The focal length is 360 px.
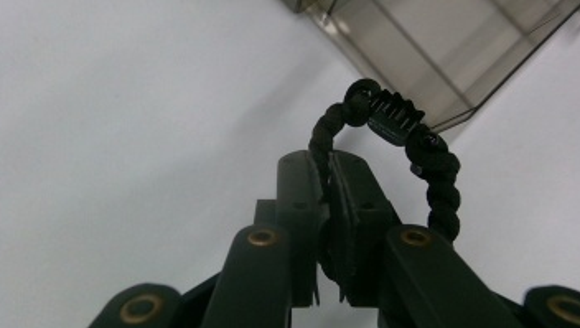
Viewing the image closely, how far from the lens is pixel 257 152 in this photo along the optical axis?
13.8cm

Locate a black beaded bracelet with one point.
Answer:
[396, 137]

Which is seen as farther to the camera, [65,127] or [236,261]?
[65,127]

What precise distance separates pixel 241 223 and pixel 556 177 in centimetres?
13.8

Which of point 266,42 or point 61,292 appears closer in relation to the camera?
point 61,292

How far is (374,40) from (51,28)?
130 mm

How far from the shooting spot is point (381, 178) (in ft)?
0.47

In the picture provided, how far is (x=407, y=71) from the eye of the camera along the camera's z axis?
0.15m

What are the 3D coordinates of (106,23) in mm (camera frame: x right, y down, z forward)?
(-72, -55, 138)

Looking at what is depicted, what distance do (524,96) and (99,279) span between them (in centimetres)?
19.0

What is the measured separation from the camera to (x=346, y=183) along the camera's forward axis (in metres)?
0.09

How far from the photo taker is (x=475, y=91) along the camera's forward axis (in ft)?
0.52

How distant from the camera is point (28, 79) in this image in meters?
0.13

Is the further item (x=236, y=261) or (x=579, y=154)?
(x=579, y=154)

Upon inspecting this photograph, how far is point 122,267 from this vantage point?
0.12 meters

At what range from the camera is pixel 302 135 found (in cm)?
14.2

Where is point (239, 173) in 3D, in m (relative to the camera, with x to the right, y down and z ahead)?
(-0.019, 0.004, 0.135)
